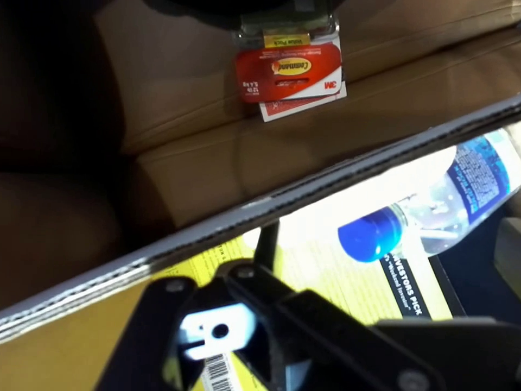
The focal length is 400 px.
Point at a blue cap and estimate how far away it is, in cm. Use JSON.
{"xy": [372, 234], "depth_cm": 19.9}
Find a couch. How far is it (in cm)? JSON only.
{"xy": [380, 125], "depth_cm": 41.4}
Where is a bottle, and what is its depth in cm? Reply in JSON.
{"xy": [445, 212], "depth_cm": 22.3}
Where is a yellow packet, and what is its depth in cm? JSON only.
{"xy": [320, 277], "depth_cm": 30.7}
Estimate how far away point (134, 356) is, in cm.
8.4
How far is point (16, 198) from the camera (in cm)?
24.6
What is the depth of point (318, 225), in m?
0.184
